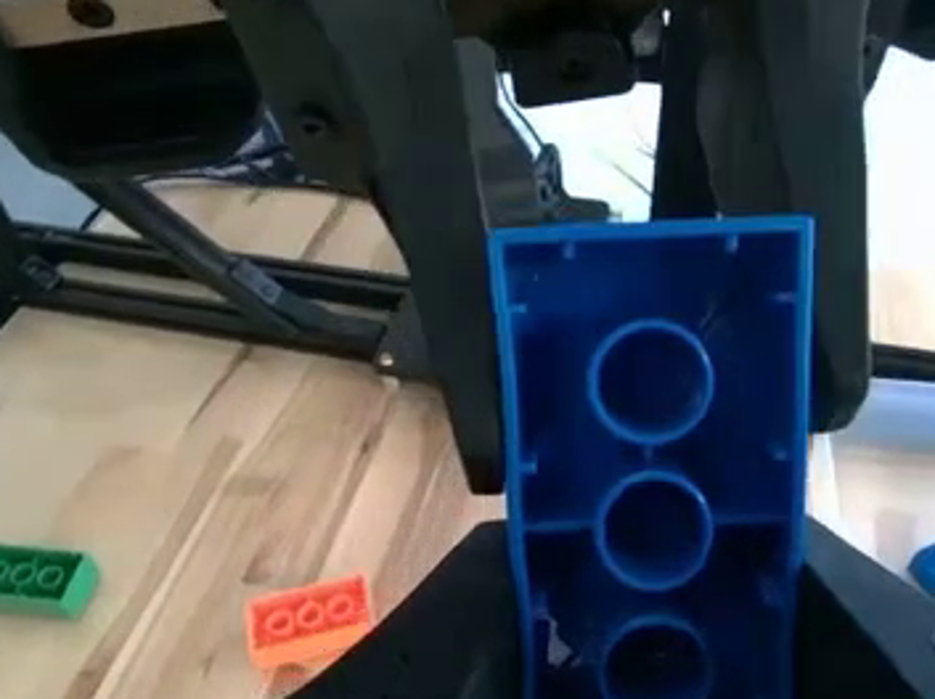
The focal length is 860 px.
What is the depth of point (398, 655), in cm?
7.1
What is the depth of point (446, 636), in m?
0.075
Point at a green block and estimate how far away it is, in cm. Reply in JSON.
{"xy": [35, 581], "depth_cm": 47.0}
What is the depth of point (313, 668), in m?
0.457
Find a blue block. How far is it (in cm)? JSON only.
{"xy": [652, 313], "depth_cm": 8.6}
